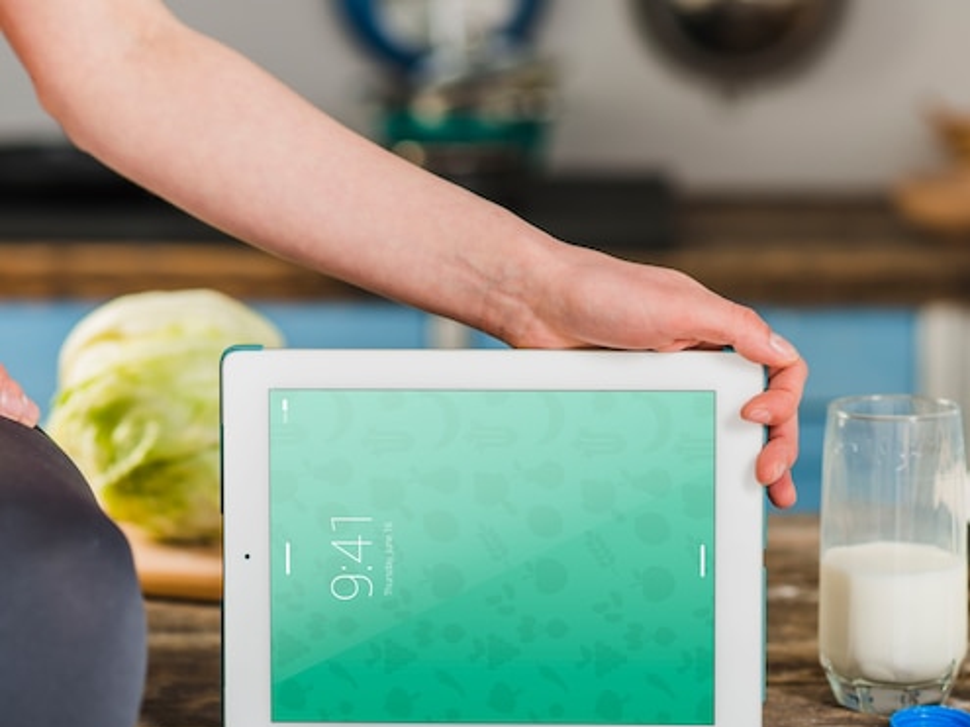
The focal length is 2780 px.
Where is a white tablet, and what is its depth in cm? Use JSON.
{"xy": [492, 557], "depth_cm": 124.8}
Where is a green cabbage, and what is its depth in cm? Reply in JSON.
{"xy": [153, 406], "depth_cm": 158.5}
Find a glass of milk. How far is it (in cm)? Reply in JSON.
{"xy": [892, 553], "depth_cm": 133.3}
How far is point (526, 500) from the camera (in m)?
1.24
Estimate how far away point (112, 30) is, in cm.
142.1
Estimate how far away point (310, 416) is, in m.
1.25
